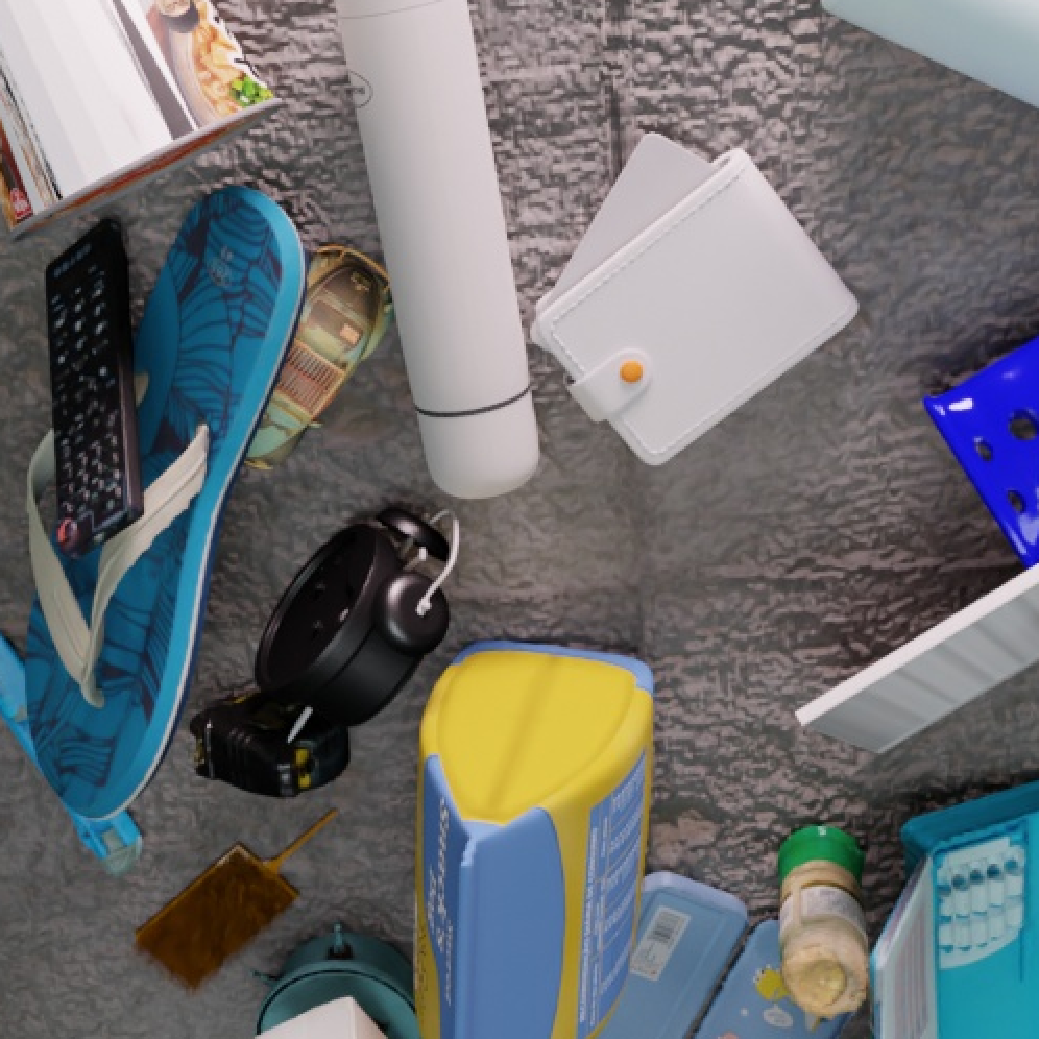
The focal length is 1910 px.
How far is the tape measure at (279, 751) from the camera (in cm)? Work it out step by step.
Edge pixels: (189, 721), (343, 772)
True size parallel to the image plane ≈ 7.7 cm
Apparent size = √((343 - 189)² + (772 - 721)²) = 162 px
Distance from the camera = focal length × true size / apparent size = 1910 × 7.7 / 162 = 90.8 cm
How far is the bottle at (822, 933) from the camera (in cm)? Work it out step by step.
Edge pixels: (821, 823), (824, 1020)
True size parallel to the image plane ≈ 9.2 cm
Apparent size = √((824 - 821)² + (1020 - 823)²) = 197 px
Distance from the camera = focal length × true size / apparent size = 1910 × 9.2 / 197 = 89.2 cm
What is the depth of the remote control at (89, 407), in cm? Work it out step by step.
Edge pixels: (89, 229), (100, 543)
True size parallel to the image plane ≈ 13.3 cm
Apparent size = √((100 - 89)² + (543 - 229)²) = 314 px
Distance from the camera = focal length × true size / apparent size = 1910 × 13.3 / 314 = 80.9 cm
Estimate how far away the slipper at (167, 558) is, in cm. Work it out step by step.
Edge pixels: (247, 186), (67, 811)
True size parallel to the image plane ≈ 28.5 cm
Apparent size = √((247 - 67)² + (811 - 186)²) = 650 px
Distance from the camera = focal length × true size / apparent size = 1910 × 28.5 / 650 = 83.7 cm
